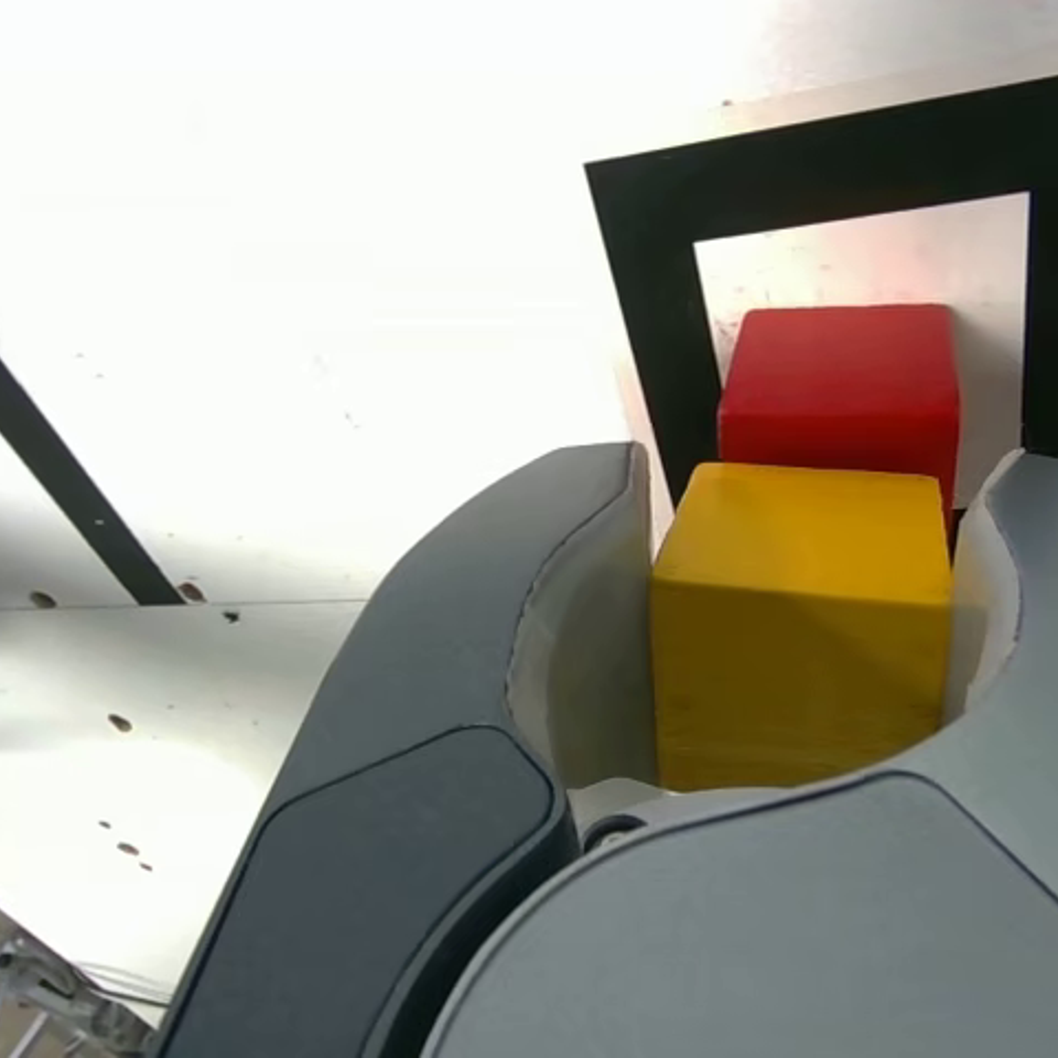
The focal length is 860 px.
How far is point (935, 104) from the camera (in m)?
0.145
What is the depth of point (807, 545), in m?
0.117
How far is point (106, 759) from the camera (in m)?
0.358
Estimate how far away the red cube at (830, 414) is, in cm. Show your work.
Real span ~ 3.8 cm
Edge pixels: (719, 414), (957, 414)
Apparent span = 957 - 719 = 238 px
Distance from the camera = focal length * real span / apparent span = 860 * 3.8 / 238 = 13.7 cm
